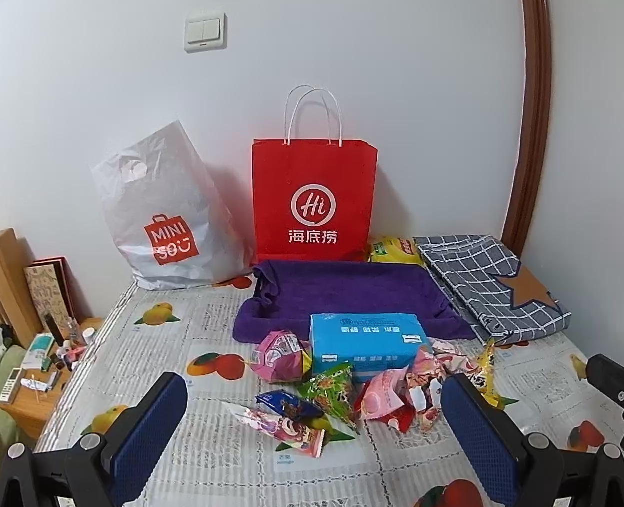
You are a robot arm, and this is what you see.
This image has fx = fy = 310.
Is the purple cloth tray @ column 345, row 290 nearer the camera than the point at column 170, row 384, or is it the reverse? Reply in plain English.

Of the purple cloth tray @ column 345, row 290 and the point at column 170, row 384, the one in front from the camera's view is the point at column 170, row 384.

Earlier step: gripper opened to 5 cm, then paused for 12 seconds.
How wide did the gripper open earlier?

The gripper opened to 5 cm.

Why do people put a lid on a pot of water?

A lid keeps heat in, so the water boils faster.

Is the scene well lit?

Yes, the scene is bright enough to see the objects clearly.

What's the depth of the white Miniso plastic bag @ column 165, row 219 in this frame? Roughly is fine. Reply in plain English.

Seen from the camera, the white Miniso plastic bag @ column 165, row 219 lies at a depth of 51 cm.

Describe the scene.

A table with a fruit-printed cover stands against a pale wall, with shopping bags at the back and a pile of wrapped snacks near the middle. Folded cloths and a blue pack sit around the snacks. Dark gripper parts show at the lower left and right edges.

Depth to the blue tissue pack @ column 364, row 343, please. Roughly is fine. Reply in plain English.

In this image, the depth of the blue tissue pack @ column 364, row 343 is roughly 36 cm.

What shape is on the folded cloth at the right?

Star

